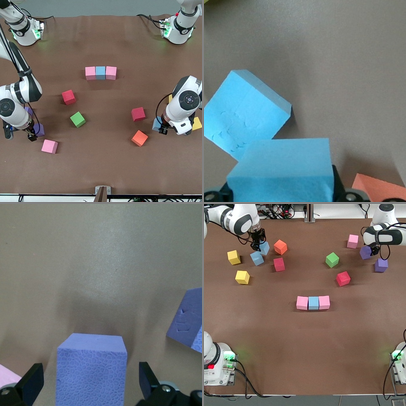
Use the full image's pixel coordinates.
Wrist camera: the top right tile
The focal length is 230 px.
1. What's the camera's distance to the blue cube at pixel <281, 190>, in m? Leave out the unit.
0.120
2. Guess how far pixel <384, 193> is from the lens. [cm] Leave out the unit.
23.5
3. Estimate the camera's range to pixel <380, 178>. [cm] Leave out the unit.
26.6
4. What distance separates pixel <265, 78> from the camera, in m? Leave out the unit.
0.247
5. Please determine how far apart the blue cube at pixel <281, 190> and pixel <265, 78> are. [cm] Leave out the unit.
14.9
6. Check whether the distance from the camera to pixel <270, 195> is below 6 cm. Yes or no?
No
